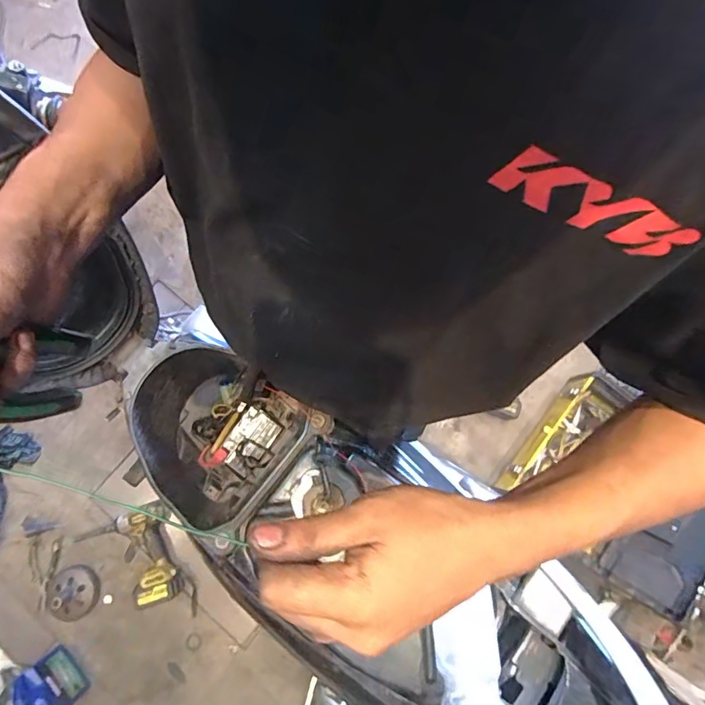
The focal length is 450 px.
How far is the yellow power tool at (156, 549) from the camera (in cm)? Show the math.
Edge pixels: (143, 505), (168, 601)
True span parallel to the image plane ≈ 27.7 cm
Apparent span = √((168 - 143)² + (601 - 505)²) = 99 px
Distance from the camera = focal length × true span / apparent span = 450 × 27.7 / 99 = 125.9 cm
